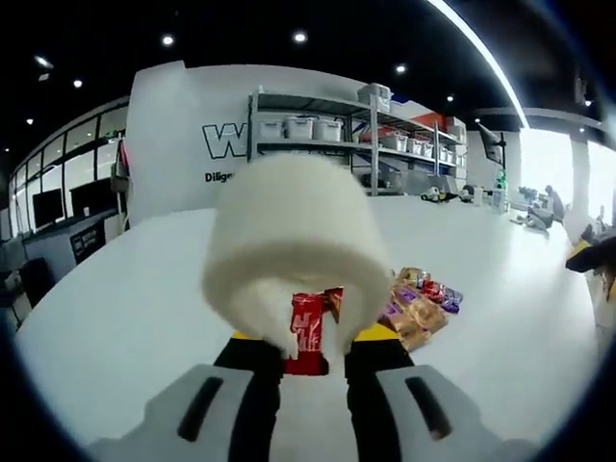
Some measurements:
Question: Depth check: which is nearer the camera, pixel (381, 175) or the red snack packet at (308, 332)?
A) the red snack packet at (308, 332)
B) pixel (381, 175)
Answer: A

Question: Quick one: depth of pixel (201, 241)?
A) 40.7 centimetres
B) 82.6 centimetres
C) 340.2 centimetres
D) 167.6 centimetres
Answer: A

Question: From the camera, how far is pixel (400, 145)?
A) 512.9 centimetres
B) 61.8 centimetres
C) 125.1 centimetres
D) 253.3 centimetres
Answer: D

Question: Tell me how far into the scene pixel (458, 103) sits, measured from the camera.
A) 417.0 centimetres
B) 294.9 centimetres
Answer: B

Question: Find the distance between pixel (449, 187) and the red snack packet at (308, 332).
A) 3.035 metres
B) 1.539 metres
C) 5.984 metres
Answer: A

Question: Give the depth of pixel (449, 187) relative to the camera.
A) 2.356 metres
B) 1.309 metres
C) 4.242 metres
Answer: A

